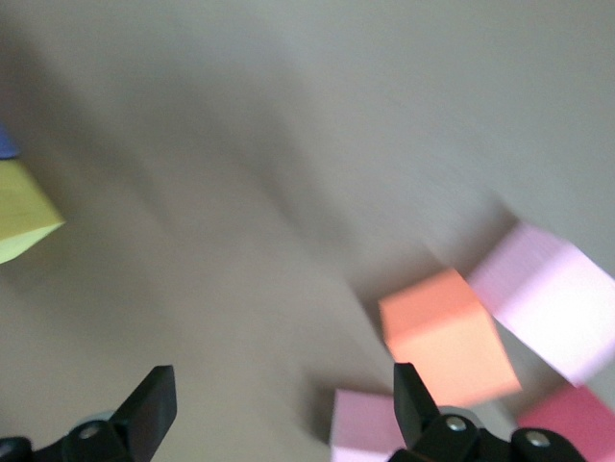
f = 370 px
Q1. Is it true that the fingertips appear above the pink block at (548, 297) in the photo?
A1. No.

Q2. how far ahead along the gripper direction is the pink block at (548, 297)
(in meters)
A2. The pink block at (548, 297): 0.050 m.

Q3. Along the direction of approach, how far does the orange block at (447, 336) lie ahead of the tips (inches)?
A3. The orange block at (447, 336): 2.3 in.

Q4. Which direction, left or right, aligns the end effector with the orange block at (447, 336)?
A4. Right for the orange block at (447, 336).

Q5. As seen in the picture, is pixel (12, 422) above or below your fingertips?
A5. Pixel (12, 422) appears below the fingertips in the picture.

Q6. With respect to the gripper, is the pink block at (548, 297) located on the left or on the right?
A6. Pretty sure it's right.

